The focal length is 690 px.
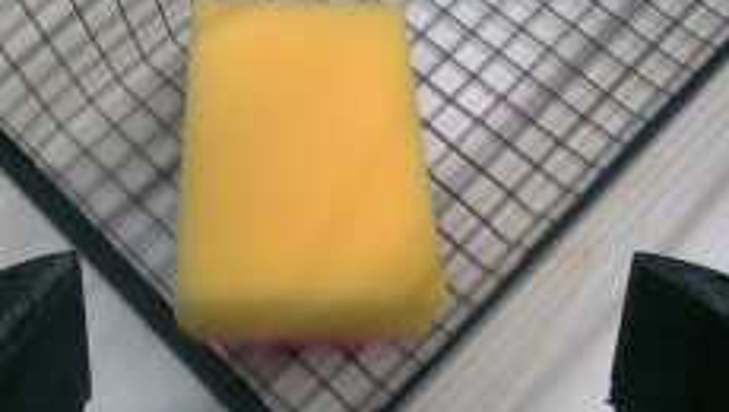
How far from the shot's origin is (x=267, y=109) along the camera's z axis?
0.198 meters

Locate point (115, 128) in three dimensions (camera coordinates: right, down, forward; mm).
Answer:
(-89, -28, 238)

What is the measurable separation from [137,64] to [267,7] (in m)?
0.062

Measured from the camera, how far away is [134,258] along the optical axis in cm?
22.4

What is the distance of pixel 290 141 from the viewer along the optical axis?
0.632ft

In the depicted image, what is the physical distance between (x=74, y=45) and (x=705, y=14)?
0.232m

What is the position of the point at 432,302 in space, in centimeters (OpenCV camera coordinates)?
(1.7, 2.5, 17.7)

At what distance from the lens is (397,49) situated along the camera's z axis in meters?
0.216

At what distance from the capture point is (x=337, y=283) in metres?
0.173

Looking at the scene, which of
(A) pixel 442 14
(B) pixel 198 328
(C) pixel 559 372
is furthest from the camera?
(A) pixel 442 14

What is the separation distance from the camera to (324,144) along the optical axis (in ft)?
0.636

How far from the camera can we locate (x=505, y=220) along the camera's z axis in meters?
0.236

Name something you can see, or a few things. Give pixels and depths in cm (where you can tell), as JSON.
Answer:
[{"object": "sponge", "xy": [309, 166], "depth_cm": 18.9}, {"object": "basket", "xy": [99, 258]}]

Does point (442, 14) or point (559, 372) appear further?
point (442, 14)

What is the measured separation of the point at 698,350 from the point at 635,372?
1.2 cm

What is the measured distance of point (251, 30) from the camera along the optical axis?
0.212 m

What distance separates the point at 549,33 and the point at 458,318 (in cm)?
11.2

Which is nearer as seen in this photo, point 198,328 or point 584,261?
point 198,328
